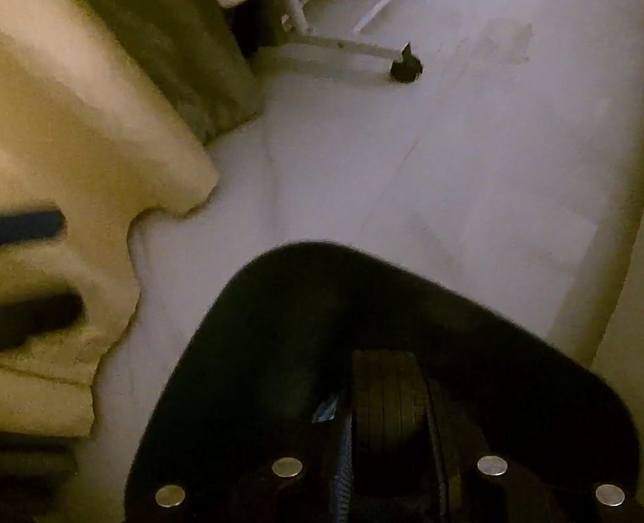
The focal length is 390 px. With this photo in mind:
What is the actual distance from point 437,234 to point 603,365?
25.7cm

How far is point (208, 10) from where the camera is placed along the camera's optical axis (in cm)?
42.5

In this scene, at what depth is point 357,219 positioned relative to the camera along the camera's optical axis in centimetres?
50.1

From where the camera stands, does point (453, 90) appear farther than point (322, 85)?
No

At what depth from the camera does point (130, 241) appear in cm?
62.5

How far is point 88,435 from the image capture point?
0.54 m

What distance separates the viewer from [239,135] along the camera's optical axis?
0.63 m

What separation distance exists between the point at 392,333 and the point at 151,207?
52.6 centimetres

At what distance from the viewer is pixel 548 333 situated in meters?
0.37

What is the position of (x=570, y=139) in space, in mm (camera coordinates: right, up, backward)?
(340, 181, -448)

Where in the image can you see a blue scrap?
(327,411)

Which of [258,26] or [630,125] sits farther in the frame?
[258,26]

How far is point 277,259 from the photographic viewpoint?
18.9 cm

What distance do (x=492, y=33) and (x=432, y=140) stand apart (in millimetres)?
283

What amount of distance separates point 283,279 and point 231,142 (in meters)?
0.50

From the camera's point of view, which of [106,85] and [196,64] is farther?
[196,64]

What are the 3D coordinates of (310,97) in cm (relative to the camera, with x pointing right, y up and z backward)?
(-2.6, 27.1, -60.8)

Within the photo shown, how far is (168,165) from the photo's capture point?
0.49 m
